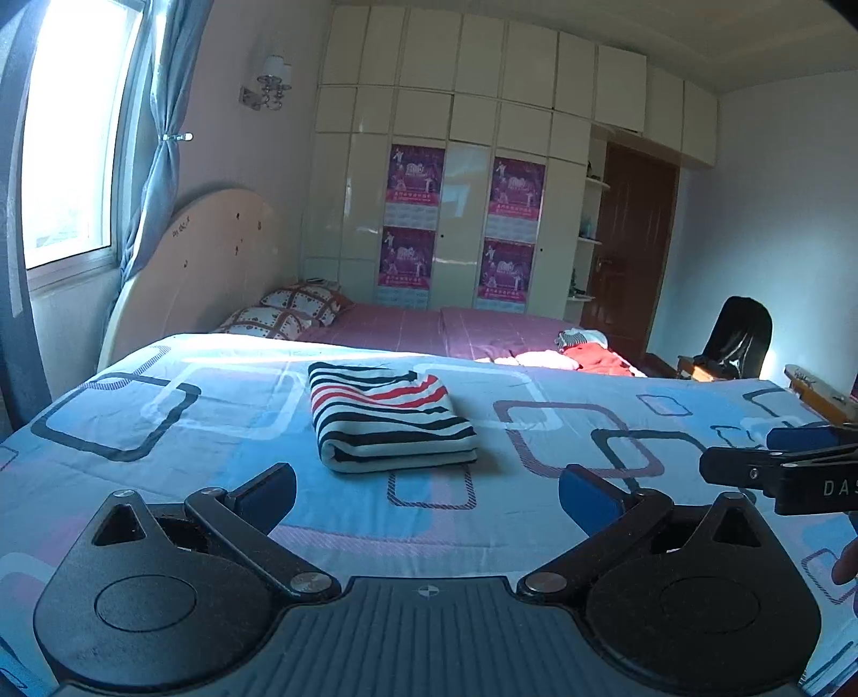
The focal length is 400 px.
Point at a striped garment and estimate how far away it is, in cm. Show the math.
Location: (388, 415)
Edges: (312, 420), (453, 407)
Span in pixels = √((453 - 312)² + (420 - 407)²) = 142 px
True span ≈ 20.3 cm
Depth = focal length × true span / span in pixels = 400 × 20.3 / 142 = 57.2 cm
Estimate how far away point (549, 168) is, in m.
2.596
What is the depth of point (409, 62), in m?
2.233
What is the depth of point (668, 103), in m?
2.302
